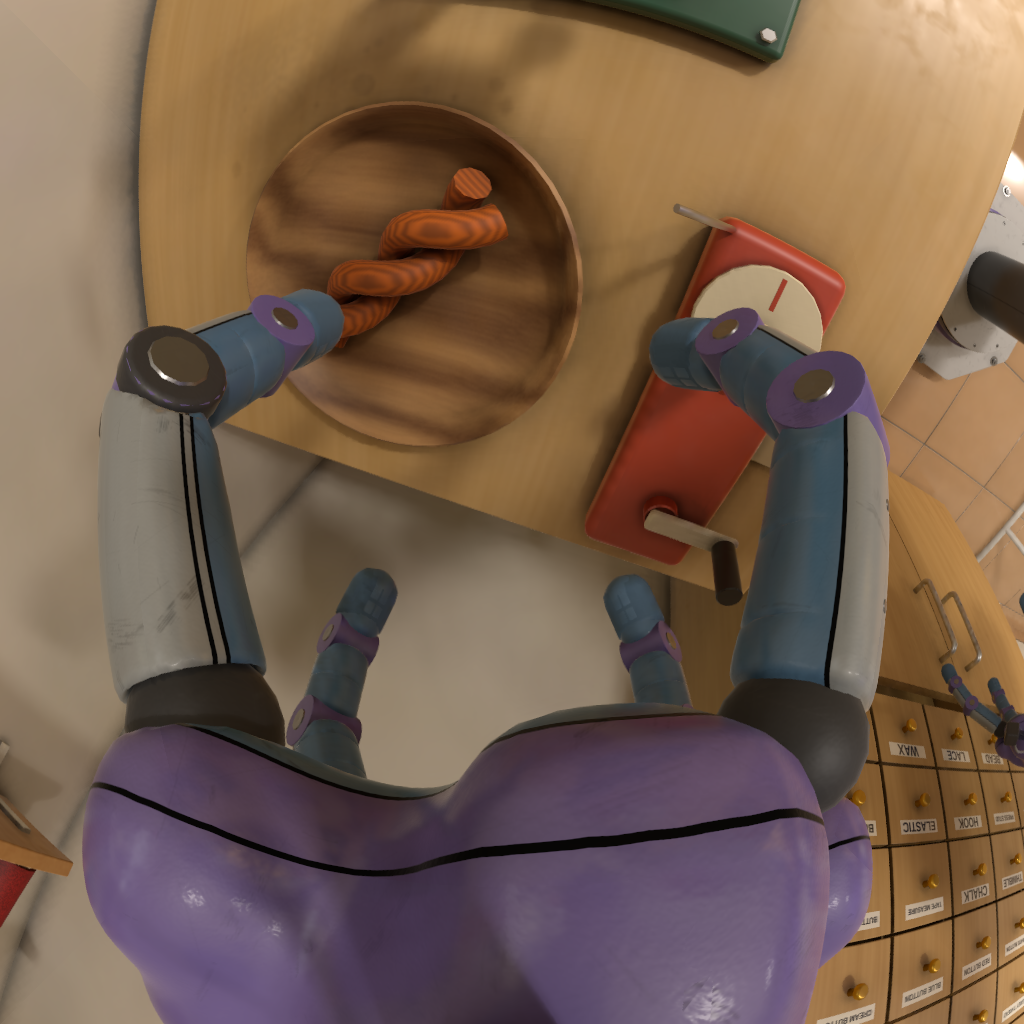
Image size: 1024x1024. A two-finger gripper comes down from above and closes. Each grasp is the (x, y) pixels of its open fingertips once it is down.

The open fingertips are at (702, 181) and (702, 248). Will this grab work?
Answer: Yes

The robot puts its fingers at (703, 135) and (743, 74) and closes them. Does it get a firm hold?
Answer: No

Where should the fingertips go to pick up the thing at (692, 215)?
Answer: [[691, 243], [714, 193]]

